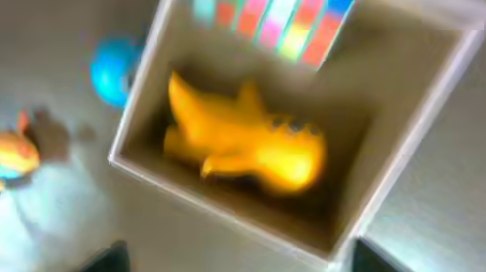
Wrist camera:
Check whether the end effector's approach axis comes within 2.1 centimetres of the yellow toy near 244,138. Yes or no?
no
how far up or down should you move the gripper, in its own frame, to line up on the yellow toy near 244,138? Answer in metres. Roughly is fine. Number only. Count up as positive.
-0.03
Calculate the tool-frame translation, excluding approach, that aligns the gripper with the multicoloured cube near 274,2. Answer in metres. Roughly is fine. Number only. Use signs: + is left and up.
(-0.03, 0.07)
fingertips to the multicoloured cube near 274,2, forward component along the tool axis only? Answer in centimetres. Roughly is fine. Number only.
18
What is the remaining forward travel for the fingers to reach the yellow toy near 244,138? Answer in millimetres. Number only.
157
